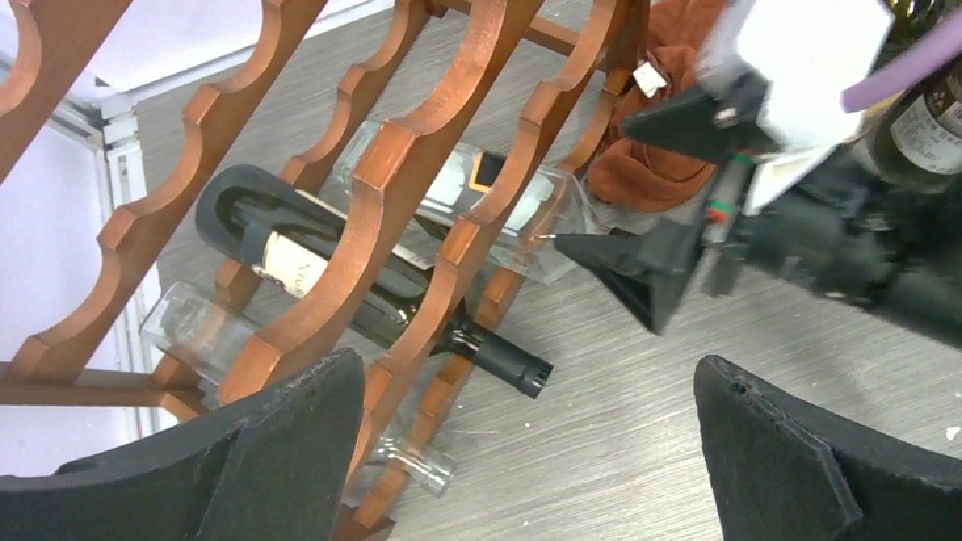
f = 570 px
Suppose two grippers wait at opposite side edges of the image. Which one, left or right, has the longer reach to the dark bottle at column 268, row 223? Format: JSON
Answer:
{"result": "right"}
Is the pixel column number of the wine rack at column 43, row 377 lower than that of the image's centre column? Format: JSON
Answer:
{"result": "yes"}
